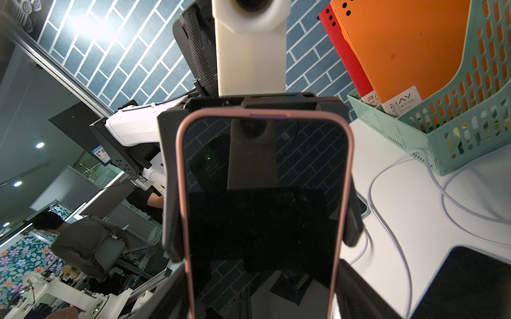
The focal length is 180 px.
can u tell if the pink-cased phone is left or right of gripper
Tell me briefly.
Measured against the claw, the pink-cased phone lies left.
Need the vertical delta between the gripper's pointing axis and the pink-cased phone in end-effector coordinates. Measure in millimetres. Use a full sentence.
On the wrist cam picture, the pink-cased phone is away from where the fingers aim, vertically, by 74 millimetres up.
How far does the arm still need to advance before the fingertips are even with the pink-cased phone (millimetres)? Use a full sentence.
To be level with the pink-cased phone, the gripper must still advance 6 millimetres.
